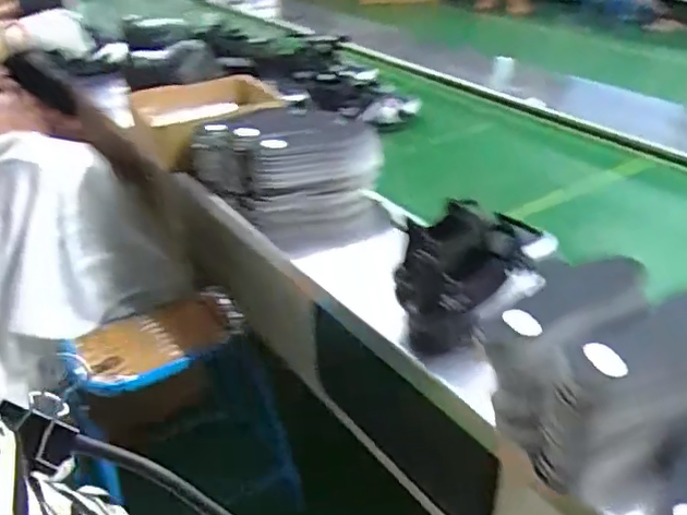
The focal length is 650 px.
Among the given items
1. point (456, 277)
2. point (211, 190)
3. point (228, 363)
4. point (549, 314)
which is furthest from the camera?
point (228, 363)

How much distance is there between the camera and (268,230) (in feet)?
3.38

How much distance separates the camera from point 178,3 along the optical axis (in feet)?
7.76

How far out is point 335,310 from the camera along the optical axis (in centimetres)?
88.4

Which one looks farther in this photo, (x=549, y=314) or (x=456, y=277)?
(x=456, y=277)

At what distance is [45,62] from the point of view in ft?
5.38

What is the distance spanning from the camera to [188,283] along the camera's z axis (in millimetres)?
1392

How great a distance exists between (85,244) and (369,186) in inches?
23.51

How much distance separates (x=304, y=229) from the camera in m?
1.03

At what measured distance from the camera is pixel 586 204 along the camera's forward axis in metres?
1.10

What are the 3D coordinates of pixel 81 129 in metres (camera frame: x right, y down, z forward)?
(-0.685, -0.335, 1.707)

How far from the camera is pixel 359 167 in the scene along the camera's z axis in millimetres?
1044

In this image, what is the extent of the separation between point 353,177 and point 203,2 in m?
1.48

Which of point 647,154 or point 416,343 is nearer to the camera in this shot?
point 416,343

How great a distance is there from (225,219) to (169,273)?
32.9 cm

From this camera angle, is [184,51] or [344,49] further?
[344,49]

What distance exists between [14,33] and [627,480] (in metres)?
1.65

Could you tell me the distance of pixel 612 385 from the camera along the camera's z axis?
1.877 ft

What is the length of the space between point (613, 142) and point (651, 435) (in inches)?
32.08

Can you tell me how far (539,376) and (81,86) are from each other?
4.647 feet

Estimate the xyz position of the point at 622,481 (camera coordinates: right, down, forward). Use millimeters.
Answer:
(261, 210, 612)

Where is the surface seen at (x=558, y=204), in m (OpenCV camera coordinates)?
(0.362, -0.089, 1.100)

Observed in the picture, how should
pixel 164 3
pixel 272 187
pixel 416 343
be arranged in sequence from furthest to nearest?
pixel 164 3 > pixel 272 187 > pixel 416 343
